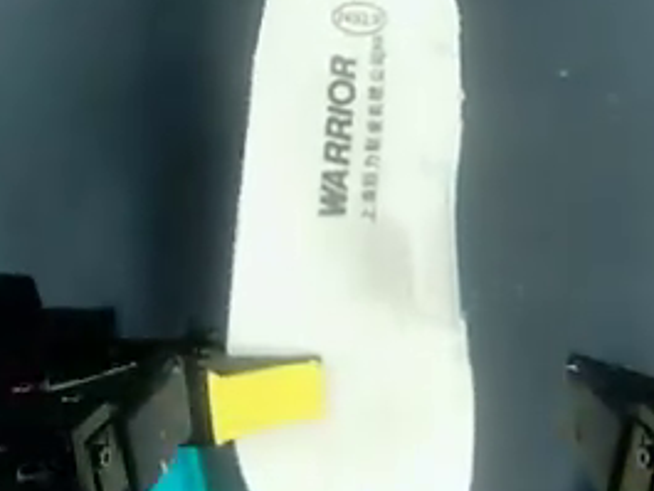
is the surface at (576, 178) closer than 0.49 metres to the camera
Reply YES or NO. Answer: YES
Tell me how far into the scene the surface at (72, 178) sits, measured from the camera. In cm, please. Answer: approximately 35.3 centimetres
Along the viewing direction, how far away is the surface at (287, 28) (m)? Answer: approximately 0.154 metres
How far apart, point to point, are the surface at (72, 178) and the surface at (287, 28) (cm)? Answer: approximately 26.7 centimetres
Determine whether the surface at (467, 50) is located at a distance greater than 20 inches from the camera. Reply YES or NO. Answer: NO
